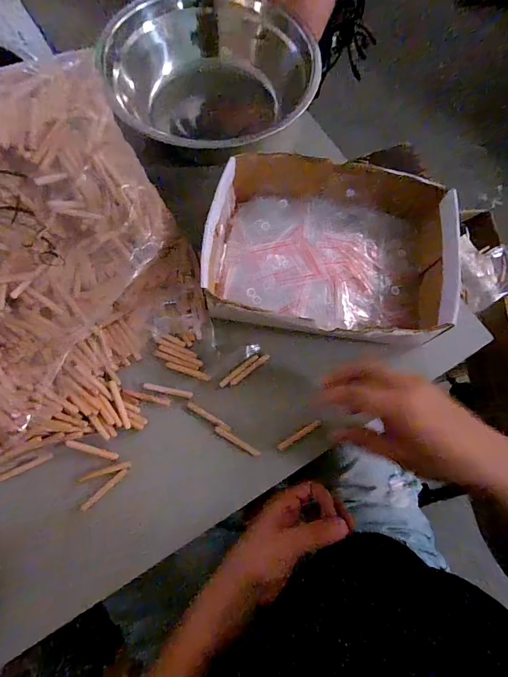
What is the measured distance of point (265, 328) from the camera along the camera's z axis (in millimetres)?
371

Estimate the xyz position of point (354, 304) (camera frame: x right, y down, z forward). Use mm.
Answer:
(108, -37, 380)

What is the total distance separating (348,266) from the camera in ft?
1.274

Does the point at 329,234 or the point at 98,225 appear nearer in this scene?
the point at 98,225

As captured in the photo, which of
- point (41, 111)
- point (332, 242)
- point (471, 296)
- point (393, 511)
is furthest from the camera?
point (471, 296)

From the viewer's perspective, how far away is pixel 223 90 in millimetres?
454

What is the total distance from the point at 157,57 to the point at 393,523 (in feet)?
2.213

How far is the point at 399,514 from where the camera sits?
1.643 ft

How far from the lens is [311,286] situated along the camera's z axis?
381 millimetres

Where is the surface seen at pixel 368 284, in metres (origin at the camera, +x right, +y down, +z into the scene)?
(0.124, -0.059, 0.383)

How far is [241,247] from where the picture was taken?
1.297ft

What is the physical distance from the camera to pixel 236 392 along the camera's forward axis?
0.357 meters

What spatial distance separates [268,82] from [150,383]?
15.77 inches

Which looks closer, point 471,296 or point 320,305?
point 320,305

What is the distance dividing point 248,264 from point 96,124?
0.196 m

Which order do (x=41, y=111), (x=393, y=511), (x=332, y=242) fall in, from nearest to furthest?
1. (x=41, y=111)
2. (x=332, y=242)
3. (x=393, y=511)

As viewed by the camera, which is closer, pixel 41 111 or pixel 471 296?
pixel 41 111

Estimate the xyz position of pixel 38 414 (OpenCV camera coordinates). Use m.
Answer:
(-0.197, 0.069, 0.321)

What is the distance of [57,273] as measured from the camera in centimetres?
34.7

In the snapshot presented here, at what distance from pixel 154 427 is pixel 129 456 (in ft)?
0.115

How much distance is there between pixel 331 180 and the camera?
40.5 cm

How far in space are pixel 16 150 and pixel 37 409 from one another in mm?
227

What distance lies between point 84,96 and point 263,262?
23.1 cm
